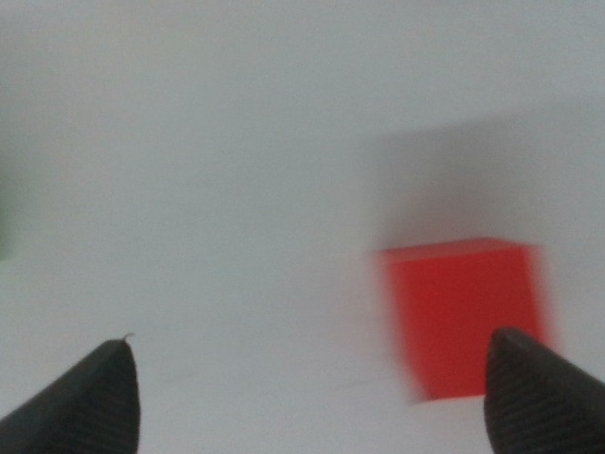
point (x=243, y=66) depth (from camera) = 24.3 centimeters
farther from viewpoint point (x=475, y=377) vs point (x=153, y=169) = Point (x=153, y=169)
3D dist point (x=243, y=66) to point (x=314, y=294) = 10.2 centimeters
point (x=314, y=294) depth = 24.8 centimeters
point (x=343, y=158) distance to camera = 24.4 centimeters
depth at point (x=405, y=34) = 23.9 centimeters
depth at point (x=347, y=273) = 24.7 centimeters
